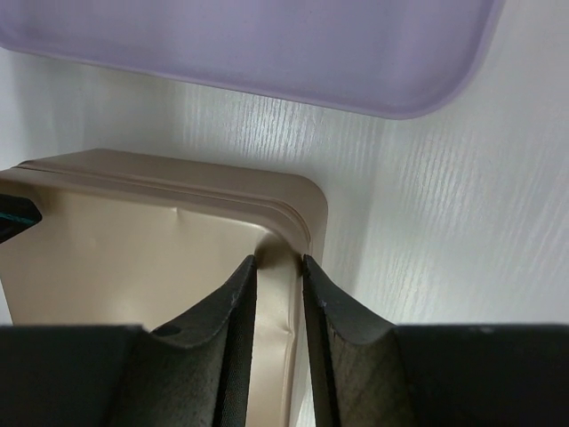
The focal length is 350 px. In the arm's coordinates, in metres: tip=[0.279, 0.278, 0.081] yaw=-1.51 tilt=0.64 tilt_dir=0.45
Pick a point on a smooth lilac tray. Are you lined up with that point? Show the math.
Smooth lilac tray: pixel (386, 58)
Spot straight below the gripper: (279, 261)
Error right in the picture ≈ 0.039 m
Error up in the picture ≈ 0.089 m
Picture right, in the arm's axes = (cos(yaw), sin(yaw)) = (cos(-1.51), sin(-1.51)) = (0.061, -0.998)
Picture up, in the arm's axes = (-sin(yaw), cos(yaw)) = (0.998, 0.061)
Move = error right × picture right + error up × picture up = 0.039 × (0.061, -0.998) + 0.089 × (0.998, 0.061) = (0.091, -0.033) m
Target = tip + move = (0.279, 0.278) + (0.091, -0.033) = (0.370, 0.245) m
Length of the move = √(0.091² + (-0.033)²) = 0.097 m
Lined up (within 0.02 m)? 0.097 ≥ 0.02, so no
